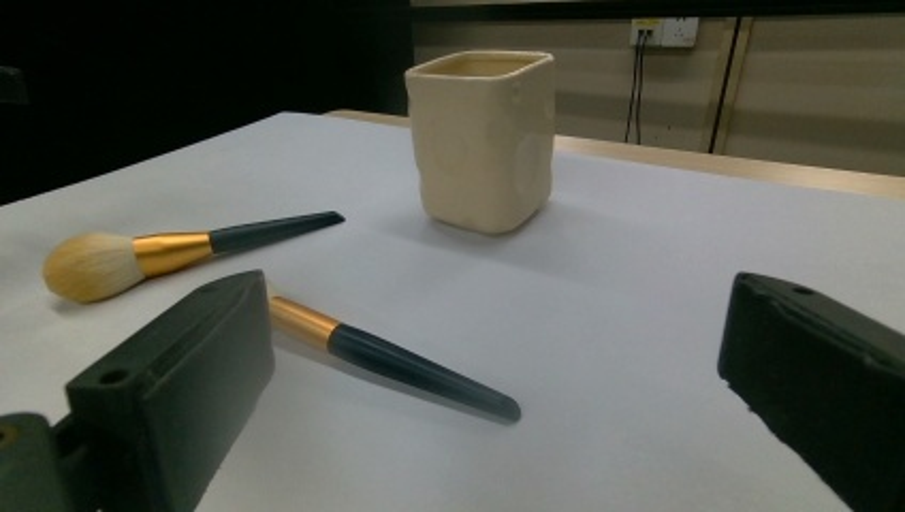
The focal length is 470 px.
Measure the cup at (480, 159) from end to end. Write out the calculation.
Actual span ≈ 13.5 cm
Endpoints: (480, 52), (480, 231)
Span in the image = 231 − 52 = 179 px
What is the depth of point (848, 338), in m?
0.07
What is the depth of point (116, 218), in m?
0.41
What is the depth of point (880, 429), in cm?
6.1
